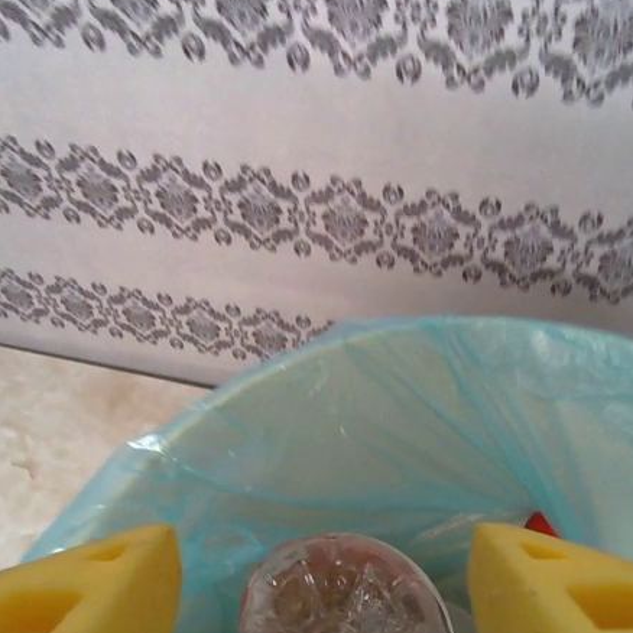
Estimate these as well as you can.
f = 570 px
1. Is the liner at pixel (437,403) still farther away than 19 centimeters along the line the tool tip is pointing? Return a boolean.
False
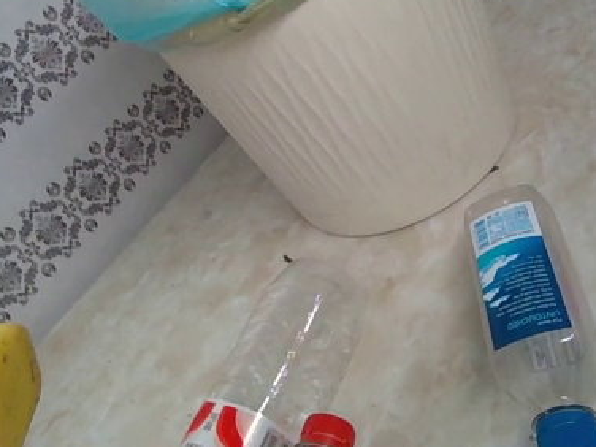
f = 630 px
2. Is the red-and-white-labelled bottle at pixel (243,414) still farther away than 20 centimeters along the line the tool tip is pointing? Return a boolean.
False
